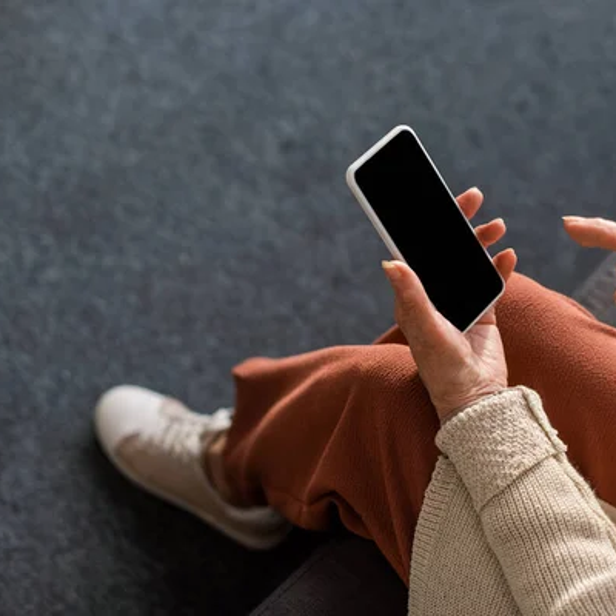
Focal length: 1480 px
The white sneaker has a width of 10.6 centimeters.
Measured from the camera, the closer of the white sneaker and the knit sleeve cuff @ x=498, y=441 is the knit sleeve cuff.
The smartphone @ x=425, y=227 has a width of 6.1 centimeters.
